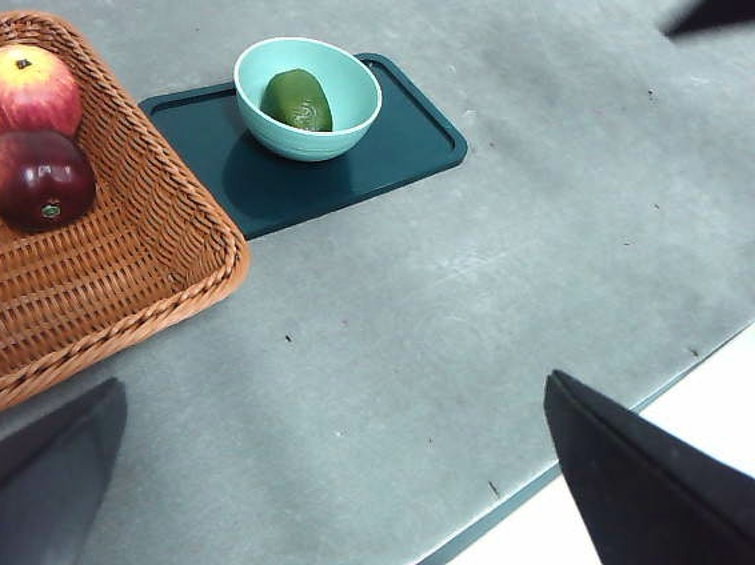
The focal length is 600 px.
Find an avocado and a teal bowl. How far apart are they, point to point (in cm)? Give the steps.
Avocado: at (299, 101), depth ≈ 48.4 cm
Teal bowl: at (304, 148), depth ≈ 46.5 cm
Gap in the image plane ≈ 4.1 cm
Depth gap = 48.4 − 46.5 = 1.9 cm
Distance = √(gap in the image plane² + depth gap²) = √(4.1² + 1.9²) = 4.5 cm
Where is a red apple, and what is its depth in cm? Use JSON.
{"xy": [26, 91], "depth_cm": 39.0}
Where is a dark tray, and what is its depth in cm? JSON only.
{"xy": [362, 172], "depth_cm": 51.2}
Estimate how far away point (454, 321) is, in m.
0.441
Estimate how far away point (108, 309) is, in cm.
37.9
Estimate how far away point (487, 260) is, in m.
0.486
